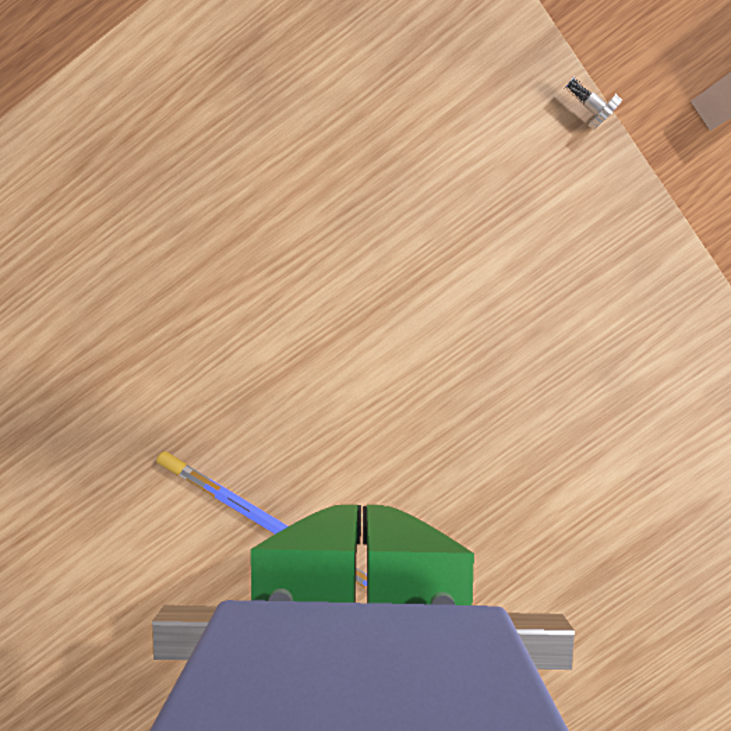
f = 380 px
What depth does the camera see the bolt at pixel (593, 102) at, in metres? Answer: The depth is 0.185 meters.
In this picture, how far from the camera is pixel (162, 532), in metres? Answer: The camera is 0.197 meters from pixel (162, 532).
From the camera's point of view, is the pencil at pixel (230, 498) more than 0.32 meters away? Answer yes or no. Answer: No
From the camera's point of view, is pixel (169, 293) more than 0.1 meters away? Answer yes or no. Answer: Yes
